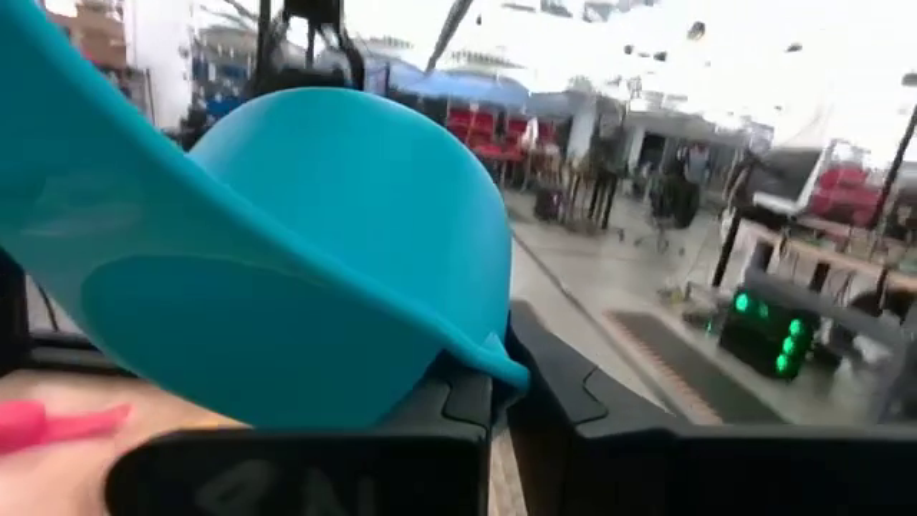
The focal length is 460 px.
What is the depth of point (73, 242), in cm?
7.0
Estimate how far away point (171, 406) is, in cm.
55.0
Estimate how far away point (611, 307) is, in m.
3.65
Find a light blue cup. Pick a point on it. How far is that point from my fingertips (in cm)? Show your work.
Where the fingertips would meet: at (502, 335), depth ≈ 10.9 cm
Light blue cup: at (330, 227), depth ≈ 7.8 cm
Forward = object depth - fingertip depth = 7.8 - 10.9 = -3.1 cm
Right of the fingertips ≈ -3.2 cm
Down from the fingertips ≈ -2.3 cm
Distance = √(forward² + right² + down²) = √((-3.1)² + (-3.2)² + (-2.3)²) = 5.0 cm
